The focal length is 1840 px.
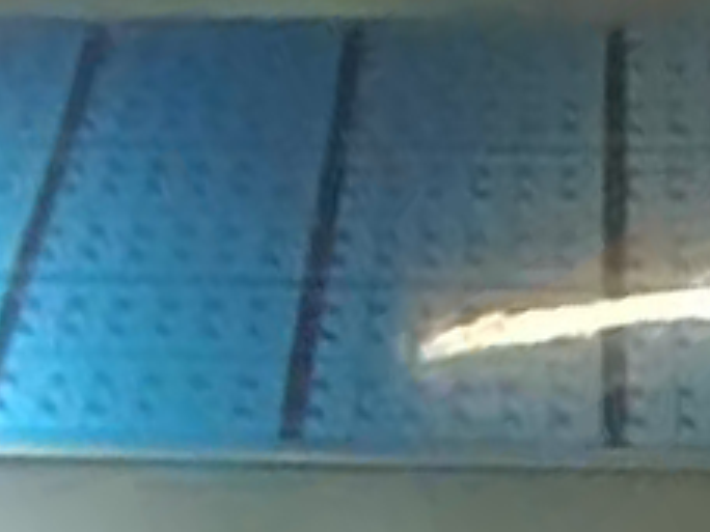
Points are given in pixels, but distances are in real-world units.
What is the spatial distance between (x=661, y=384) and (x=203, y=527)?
191 mm

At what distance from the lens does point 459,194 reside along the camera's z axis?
32.46 inches

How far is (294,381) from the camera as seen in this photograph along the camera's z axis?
741 mm

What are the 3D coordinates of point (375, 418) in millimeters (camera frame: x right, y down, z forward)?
(8, 60, 725)

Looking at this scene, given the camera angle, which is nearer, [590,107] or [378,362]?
[378,362]

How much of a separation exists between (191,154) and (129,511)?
0.657 ft

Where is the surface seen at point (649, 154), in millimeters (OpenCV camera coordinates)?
(134, -51, 834)

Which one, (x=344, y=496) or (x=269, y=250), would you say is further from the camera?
(x=269, y=250)

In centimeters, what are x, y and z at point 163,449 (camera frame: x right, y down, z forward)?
(-7.4, 7.1, 71.6)

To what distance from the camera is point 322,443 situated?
2.342ft

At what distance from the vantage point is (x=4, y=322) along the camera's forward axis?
783 mm

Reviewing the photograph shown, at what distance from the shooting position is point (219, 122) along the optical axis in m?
0.851

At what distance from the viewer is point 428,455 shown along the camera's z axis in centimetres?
71.2

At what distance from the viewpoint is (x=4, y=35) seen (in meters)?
0.892

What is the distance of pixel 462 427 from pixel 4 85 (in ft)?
0.973

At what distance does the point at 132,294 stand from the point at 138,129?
0.107 meters

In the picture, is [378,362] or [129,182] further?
[129,182]

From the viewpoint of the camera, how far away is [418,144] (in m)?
0.840

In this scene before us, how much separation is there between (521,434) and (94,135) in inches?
10.32

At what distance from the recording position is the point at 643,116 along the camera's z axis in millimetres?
852

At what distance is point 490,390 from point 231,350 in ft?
0.348
